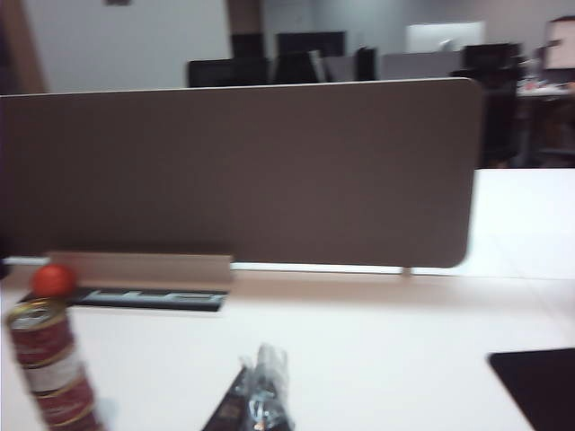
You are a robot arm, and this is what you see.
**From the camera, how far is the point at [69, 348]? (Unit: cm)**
Maybe 38.9 cm.

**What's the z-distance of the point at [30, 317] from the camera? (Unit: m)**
It's about 0.375 m away.

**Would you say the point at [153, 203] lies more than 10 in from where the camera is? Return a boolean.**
true

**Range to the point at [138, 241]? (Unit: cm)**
Maybe 79.6 cm.

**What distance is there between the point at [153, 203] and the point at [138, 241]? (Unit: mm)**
It comes to 91 mm.

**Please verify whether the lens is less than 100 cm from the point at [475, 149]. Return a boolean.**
true

